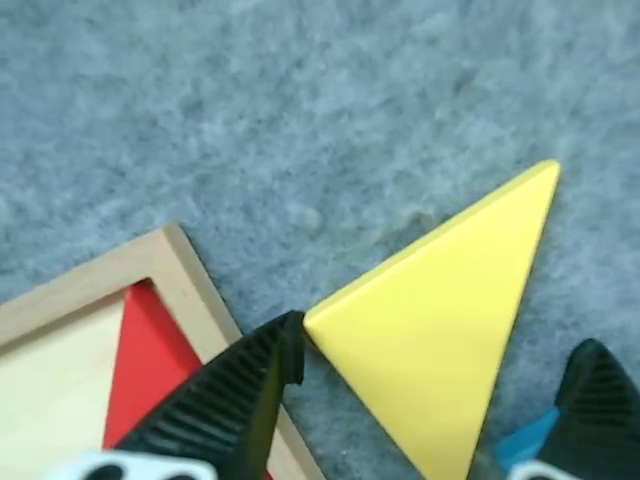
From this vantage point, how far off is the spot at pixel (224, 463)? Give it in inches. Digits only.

3.0

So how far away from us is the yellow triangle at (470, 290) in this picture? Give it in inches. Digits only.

4.1

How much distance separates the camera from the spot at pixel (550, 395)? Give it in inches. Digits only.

4.6

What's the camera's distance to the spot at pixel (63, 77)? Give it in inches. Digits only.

4.3

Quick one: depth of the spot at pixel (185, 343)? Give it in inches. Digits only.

4.7

